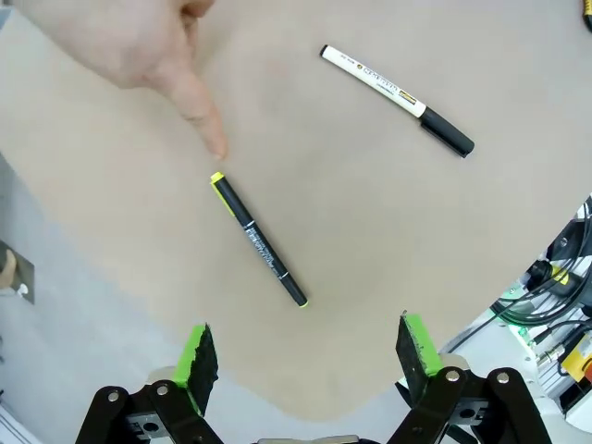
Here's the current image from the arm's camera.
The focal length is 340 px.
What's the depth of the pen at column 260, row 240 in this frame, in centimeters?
Estimated at 26.7 centimeters.
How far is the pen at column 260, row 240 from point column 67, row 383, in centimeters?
226.1 centimeters
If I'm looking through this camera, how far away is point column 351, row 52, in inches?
Maybe 9.0 inches.
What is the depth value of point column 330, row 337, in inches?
Roughly 11.8 inches.
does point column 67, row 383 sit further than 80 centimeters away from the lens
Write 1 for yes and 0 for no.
1
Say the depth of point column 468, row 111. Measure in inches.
Its depth is about 9.2 inches.
